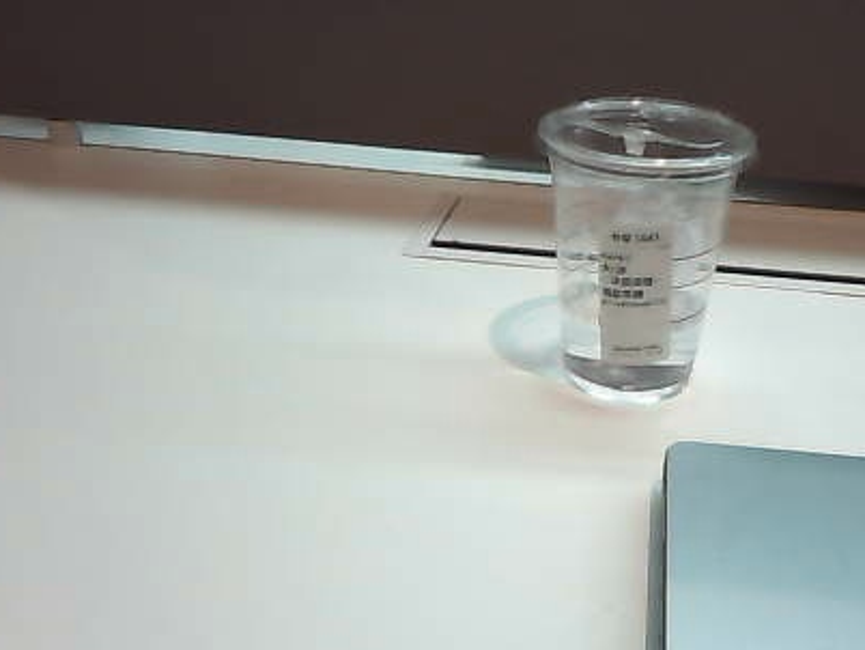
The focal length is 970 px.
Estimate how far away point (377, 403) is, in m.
0.45
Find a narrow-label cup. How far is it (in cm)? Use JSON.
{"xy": [642, 246], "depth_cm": 41.5}
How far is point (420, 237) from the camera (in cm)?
63.1
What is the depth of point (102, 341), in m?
0.49
